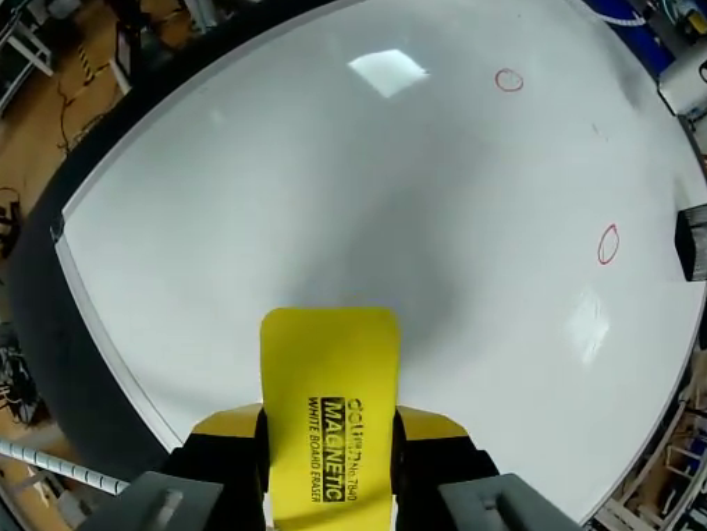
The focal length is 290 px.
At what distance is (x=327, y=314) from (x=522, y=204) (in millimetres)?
160

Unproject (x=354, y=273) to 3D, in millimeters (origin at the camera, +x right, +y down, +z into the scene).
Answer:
(0, 5, 163)

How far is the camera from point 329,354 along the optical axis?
9.0 cm

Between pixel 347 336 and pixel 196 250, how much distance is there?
0.119 m

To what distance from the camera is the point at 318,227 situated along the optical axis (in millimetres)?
165

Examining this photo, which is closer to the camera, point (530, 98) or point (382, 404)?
point (382, 404)

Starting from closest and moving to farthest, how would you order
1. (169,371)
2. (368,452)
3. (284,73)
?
1. (368,452)
2. (169,371)
3. (284,73)

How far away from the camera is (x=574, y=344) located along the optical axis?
0.167 m

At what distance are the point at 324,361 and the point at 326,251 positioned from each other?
8.4 cm

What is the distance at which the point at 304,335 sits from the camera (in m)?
0.091

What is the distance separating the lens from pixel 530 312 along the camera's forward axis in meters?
0.167

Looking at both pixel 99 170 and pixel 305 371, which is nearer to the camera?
pixel 305 371

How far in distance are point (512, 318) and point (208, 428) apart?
0.575 ft

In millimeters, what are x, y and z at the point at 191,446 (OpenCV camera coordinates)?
(-45, 50, 61)

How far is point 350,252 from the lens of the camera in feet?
0.540

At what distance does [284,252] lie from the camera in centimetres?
16.2

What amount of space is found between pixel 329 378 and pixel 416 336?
0.086 m

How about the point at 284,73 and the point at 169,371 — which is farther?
the point at 284,73

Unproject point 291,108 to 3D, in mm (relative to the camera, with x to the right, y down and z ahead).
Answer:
(-39, -105, 173)

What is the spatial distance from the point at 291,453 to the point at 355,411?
26 mm

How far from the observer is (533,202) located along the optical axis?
0.176 metres

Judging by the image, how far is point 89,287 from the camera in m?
0.151

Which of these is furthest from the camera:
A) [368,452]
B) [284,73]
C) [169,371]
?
[284,73]
